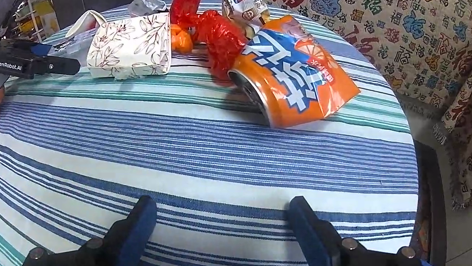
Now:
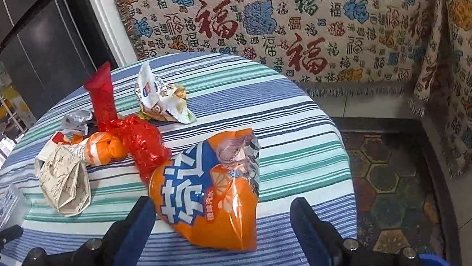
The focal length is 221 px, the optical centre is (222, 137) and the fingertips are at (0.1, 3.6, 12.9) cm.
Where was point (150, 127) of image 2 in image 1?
[235, 25]
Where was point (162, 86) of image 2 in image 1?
[254, 0]
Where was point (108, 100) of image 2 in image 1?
out of view
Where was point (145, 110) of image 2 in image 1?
[233, 13]
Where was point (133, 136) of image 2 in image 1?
[215, 25]
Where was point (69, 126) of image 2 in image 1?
[138, 11]
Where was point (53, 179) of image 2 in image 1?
[124, 40]
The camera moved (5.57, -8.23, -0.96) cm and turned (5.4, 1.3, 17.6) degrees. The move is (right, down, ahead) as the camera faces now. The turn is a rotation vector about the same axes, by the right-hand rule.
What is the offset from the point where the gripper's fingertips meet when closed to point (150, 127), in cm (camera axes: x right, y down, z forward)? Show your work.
Same point in image 1: (235, 25)
Lens distortion: too large to triangulate
Depth: about 23.0 cm
Right of the camera: about -7.7 cm
Down from the camera: about -1.0 cm
Offset = (right, down, depth) - fingertips = (-7.7, -1.0, 23.0) - (0.1, 3.6, 12.9) = (-7.8, -4.6, 10.1) cm
If I closed now, would that point be between the fingertips? no
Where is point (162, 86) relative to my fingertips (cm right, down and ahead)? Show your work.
Same point in image 1: (254, 0)
Lens distortion: too large to triangulate
Depth: about 24.7 cm
Right of the camera: about -7.0 cm
Down from the camera: about -5.9 cm
Offset = (right, down, depth) - fingertips = (-7.0, -5.9, 24.7) - (0.1, 3.6, 12.9) = (-7.1, -9.5, 11.8) cm
If I closed now, would that point be between the fingertips? no
